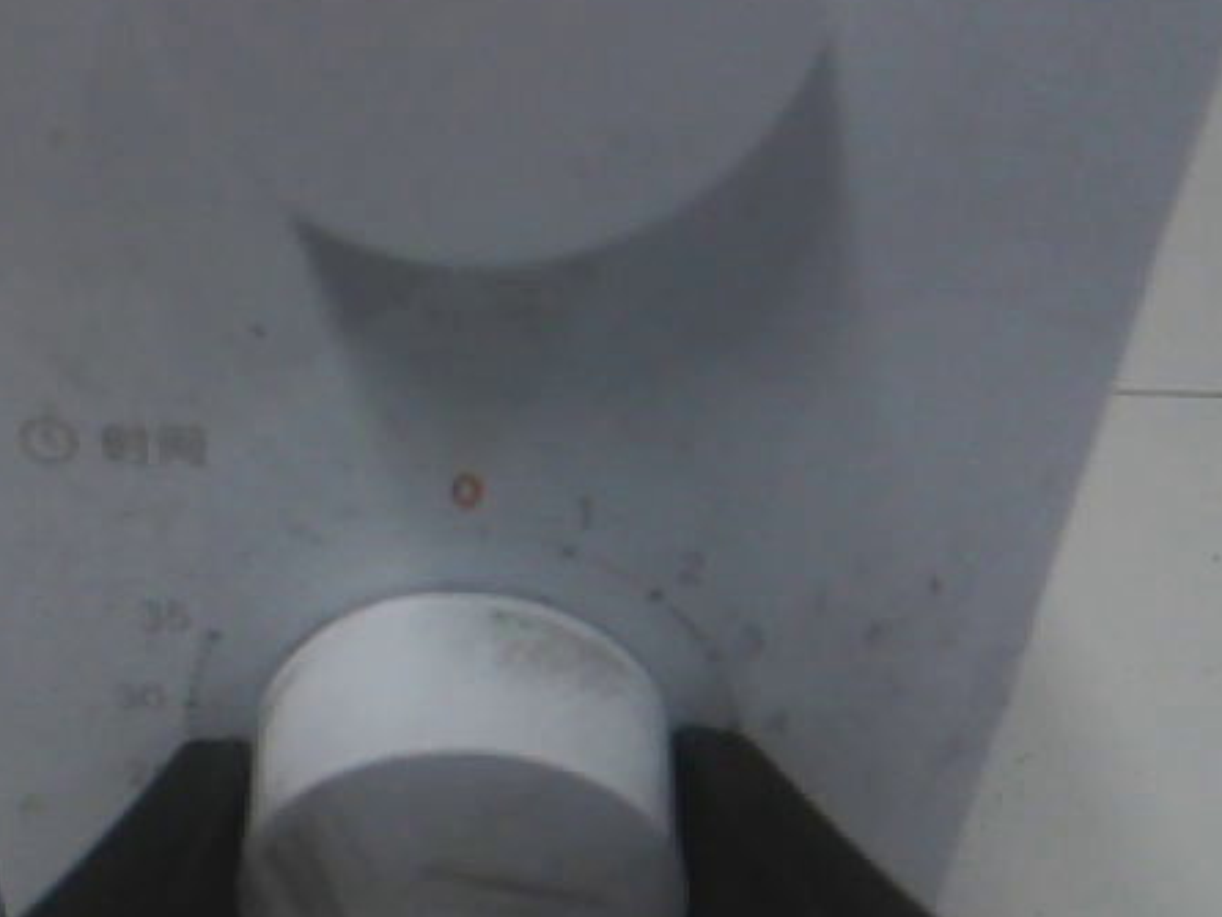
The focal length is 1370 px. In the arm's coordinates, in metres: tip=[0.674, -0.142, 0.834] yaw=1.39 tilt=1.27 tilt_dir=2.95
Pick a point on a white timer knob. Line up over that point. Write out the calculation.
White timer knob: at (470, 805)
Going straight down, the gripper lands at: (455, 832)
Error right in the picture: about 0.001 m
Error up in the picture: about -0.010 m
Picture right, in the arm's axes = (cos(yaw), sin(yaw)) = (cos(1.39), sin(1.39)) = (0.180, 0.984)
Picture up, in the arm's axes = (-sin(yaw), cos(yaw)) = (-0.984, 0.180)
Move = error right * picture right + error up * picture up = 0.001 * (0.180, 0.984) + (-0.010) * (-0.984, 0.180) = (0.010, -0.001) m
New position = tip + move = (0.674, -0.142) + (0.010, -0.001) = (0.684, -0.143) m
Length of the move = sqrt(0.010^2 + (-0.001)^2) = 0.010 m
Lined up before moving (within 0.02 m)? 0.010 < 0.02, so yes
